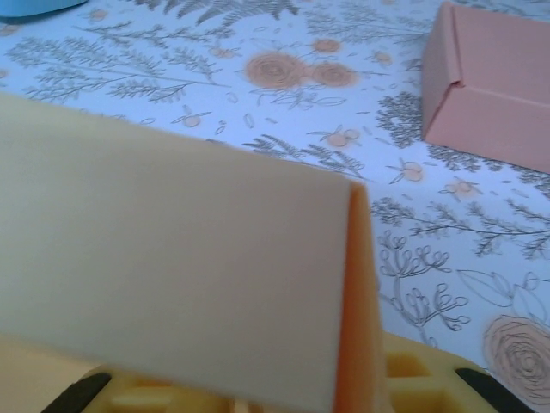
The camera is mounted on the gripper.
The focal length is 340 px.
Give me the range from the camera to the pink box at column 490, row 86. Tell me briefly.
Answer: Around 178 millimeters.
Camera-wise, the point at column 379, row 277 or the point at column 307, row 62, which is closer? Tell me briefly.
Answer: Going with the point at column 379, row 277.
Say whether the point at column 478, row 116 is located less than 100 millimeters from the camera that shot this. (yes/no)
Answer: No.
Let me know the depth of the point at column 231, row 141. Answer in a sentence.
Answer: I'd say 197 millimeters.
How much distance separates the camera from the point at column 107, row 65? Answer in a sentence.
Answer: The depth is 229 millimeters.
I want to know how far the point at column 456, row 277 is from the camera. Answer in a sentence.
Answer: Its depth is about 158 millimeters.
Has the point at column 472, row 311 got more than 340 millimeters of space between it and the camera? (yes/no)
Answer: No.
